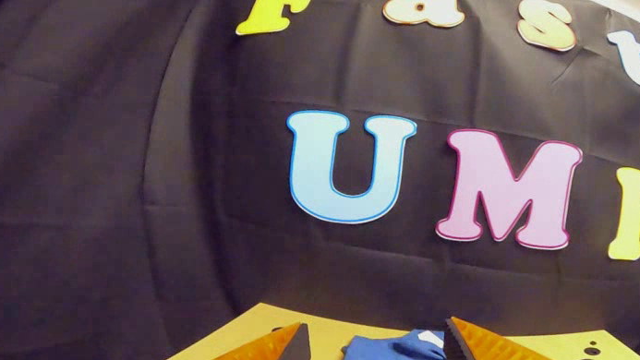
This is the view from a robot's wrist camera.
Checking: how far is the surface at column 544, row 43 from my camera right now in millimetres? Roughly is fine. Just the number.
589
Using depth, how far is the surface at column 178, row 105 from the surface at column 583, row 70 in millimetres? Roughly is fine. Just the number.
1211
What is the depth value of the surface at column 178, row 105 in millimetres? Roughly is fine. Just the number.
793
What's the range from the camera to the surface at column 400, row 69 in millimetres? Roughly is fine. Just the number.
682
Let me know the depth of the surface at column 583, row 70. I need it in millimetres. Roughly is fine. Just the number.
555
